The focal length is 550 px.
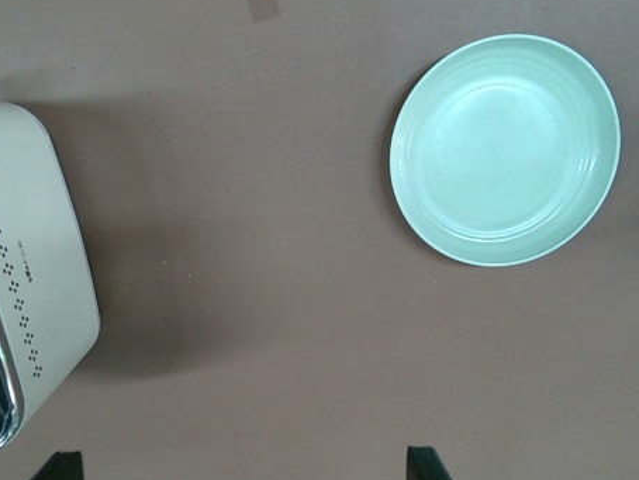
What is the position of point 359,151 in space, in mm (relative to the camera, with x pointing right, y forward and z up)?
(36, 502, 80)

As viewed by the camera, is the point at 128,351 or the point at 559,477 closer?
the point at 128,351

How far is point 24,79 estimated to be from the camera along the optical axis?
473mm

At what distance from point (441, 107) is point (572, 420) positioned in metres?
0.351

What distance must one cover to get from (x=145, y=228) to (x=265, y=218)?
11.4 centimetres

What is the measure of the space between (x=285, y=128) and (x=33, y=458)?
0.441 metres

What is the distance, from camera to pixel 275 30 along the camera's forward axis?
1.557 ft

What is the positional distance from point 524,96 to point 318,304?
0.264 meters

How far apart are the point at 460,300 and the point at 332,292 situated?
0.125m

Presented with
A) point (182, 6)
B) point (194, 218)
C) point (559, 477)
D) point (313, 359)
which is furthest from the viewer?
point (559, 477)

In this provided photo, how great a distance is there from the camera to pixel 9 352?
35.1cm

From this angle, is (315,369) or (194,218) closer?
(194,218)

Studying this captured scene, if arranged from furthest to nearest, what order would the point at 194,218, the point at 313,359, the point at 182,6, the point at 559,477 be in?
1. the point at 559,477
2. the point at 313,359
3. the point at 194,218
4. the point at 182,6

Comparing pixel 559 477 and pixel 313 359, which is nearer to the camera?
pixel 313 359

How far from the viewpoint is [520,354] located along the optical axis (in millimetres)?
555

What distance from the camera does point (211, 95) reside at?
48.4 centimetres

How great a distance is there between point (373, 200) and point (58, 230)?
28.0cm

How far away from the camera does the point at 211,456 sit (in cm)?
56.9

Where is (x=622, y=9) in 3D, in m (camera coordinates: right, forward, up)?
(0.258, 0.485, 0.197)

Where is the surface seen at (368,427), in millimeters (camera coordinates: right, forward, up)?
(50, 568, -196)

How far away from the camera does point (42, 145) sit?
453 mm

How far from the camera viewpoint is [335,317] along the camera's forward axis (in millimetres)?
538

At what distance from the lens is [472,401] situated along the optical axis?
0.566 meters
